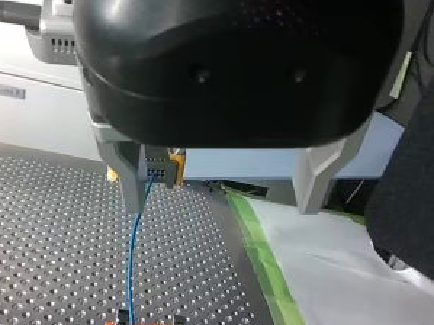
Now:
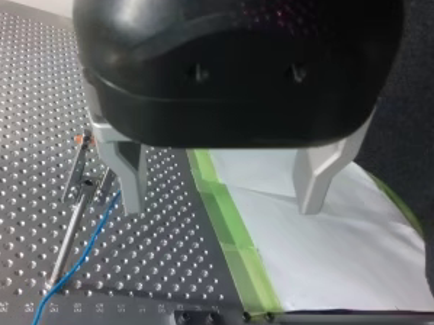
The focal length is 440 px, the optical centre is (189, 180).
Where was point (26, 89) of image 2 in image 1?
[81, 244]
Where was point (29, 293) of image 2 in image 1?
out of view
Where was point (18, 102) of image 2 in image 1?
[70, 260]
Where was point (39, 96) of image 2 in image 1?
[95, 251]
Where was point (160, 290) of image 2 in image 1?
out of view
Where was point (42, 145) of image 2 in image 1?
[91, 313]
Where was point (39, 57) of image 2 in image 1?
[100, 208]
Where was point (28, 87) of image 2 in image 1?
[83, 242]
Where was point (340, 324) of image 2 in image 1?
out of view
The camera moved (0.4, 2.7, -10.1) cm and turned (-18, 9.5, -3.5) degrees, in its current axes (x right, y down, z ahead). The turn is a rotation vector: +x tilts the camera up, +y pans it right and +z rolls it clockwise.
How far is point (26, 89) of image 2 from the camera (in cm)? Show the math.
Same point in image 1: (81, 244)
Lens distortion: small
With the camera's turn undone = (81, 244) rotated by (18, -9.5, 3.5) degrees = (-2, 94)
Shift in x = -2 - 26 = -28 px
Pixels from centre = -2 - 189 = -191 px
Depth = (focal length × move right - pixels from centre × move ahead) / shift = (440 × 0.4 - (-191) × (-10.1)) / (-28) = (176 - 1929.1) / (-28) = -1753.1 / (-28) = 62.6 cm
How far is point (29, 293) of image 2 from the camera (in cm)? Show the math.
Same point in image 1: out of view, so can't triangulate
Estimated depth ≈ 38.0 cm
